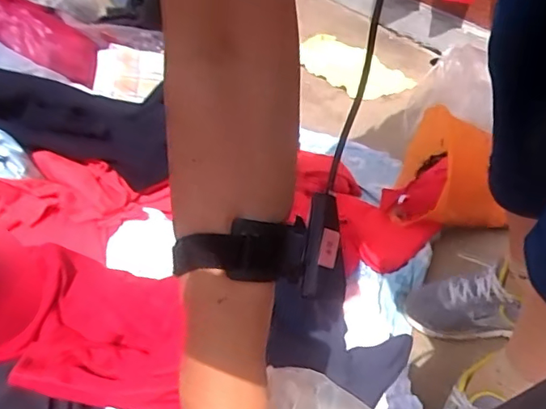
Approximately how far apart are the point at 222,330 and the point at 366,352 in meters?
0.447

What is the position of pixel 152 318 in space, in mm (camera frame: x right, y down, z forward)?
(-150, 142, 675)

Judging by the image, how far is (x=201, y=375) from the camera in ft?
1.018

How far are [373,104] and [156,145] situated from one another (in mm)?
661

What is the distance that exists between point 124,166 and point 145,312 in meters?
0.392

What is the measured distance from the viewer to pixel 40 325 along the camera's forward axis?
0.707m

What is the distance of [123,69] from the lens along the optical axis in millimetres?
1327

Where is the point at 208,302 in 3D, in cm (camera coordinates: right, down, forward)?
(-3.7, 5.7, 31.0)

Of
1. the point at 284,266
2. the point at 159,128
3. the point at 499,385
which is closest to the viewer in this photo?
the point at 284,266

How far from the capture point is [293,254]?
343mm

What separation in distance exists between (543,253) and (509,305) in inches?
10.25

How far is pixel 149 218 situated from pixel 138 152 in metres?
0.171

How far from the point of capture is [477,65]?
1.135m

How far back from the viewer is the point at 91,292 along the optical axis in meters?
0.759

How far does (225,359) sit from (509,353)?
1.389 ft

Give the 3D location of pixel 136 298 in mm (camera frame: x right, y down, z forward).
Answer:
(-179, 124, 710)

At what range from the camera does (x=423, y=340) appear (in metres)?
0.804

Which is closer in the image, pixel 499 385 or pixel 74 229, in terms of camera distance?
pixel 499 385

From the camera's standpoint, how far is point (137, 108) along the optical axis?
116.6 cm

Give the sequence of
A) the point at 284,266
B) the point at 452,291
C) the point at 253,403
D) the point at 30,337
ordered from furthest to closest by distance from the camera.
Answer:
the point at 452,291, the point at 30,337, the point at 284,266, the point at 253,403

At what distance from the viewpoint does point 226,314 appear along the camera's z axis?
30.7 cm

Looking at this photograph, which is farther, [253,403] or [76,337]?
[76,337]

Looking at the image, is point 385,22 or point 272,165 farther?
point 385,22
